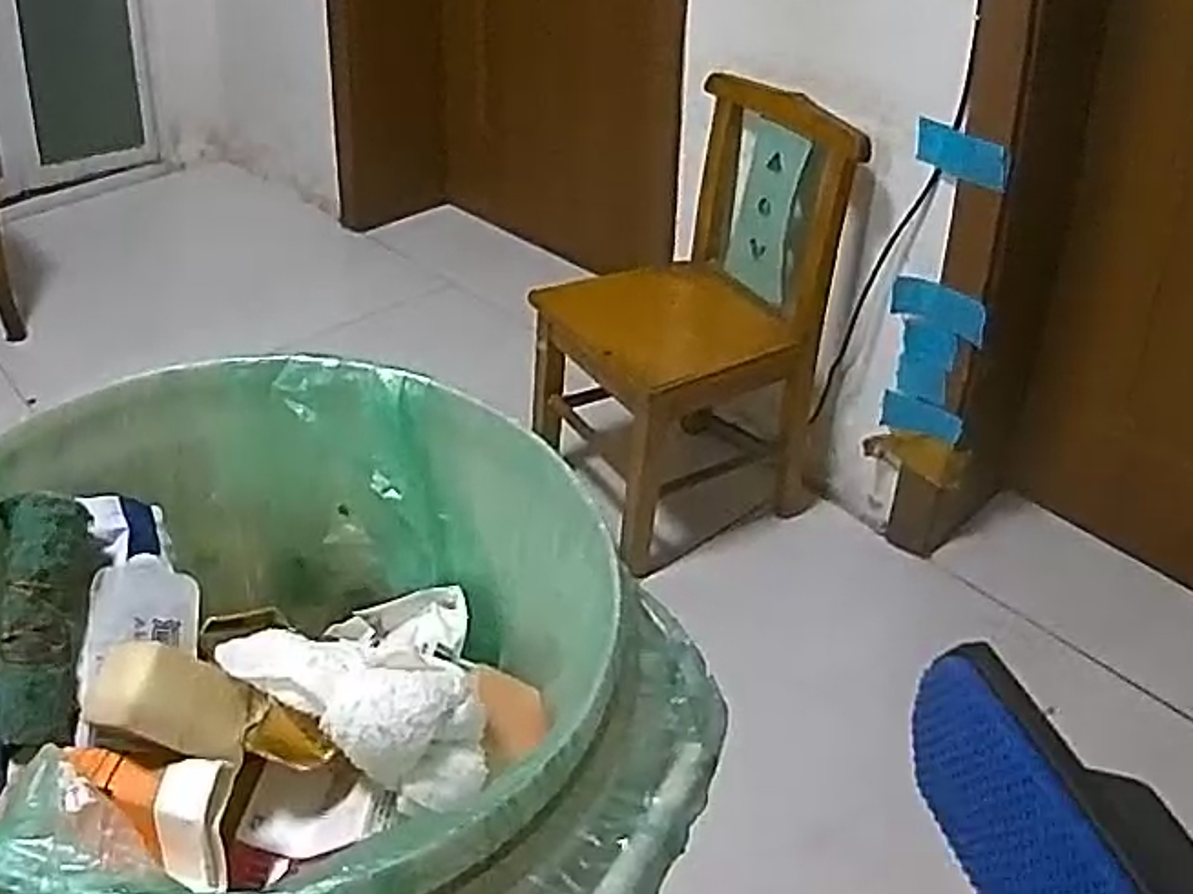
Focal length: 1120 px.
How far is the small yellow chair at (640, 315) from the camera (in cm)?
137.1
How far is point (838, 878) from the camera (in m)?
0.932
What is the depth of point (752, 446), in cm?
141.8
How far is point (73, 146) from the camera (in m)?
2.524
